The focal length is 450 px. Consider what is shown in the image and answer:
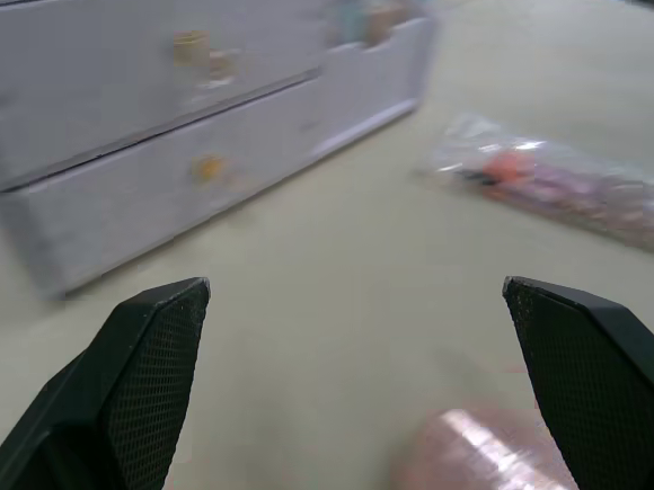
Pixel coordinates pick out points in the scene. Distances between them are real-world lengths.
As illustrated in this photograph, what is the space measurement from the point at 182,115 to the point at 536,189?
8.08 inches

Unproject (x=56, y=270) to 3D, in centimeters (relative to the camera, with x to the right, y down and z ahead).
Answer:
(-10.4, 1.0, 16.5)

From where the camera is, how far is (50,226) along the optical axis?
0.154 m

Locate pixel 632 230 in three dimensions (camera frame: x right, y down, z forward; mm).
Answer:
(168, -8, 244)

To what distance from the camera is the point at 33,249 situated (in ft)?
0.515

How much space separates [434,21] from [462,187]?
117mm

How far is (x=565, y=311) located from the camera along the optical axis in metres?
0.079

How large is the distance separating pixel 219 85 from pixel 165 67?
27mm

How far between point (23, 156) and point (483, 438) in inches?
7.06

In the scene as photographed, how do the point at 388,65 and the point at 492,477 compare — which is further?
the point at 388,65

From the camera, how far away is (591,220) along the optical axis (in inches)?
9.82

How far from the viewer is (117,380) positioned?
0.060m

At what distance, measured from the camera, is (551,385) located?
82 millimetres

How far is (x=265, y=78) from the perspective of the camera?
20.5cm

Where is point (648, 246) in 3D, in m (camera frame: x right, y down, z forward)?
(0.172, 0.001, 0.236)

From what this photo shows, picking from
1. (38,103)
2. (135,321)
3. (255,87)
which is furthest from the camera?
(255,87)

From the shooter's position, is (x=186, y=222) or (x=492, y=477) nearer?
(x=492, y=477)

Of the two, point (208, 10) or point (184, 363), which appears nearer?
point (184, 363)

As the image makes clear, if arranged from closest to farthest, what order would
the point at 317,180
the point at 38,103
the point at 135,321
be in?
the point at 135,321
the point at 38,103
the point at 317,180

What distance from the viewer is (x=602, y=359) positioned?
0.069 m

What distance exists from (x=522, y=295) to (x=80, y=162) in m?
0.148

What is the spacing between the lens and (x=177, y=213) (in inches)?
7.85

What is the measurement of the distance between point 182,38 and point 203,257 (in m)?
0.096
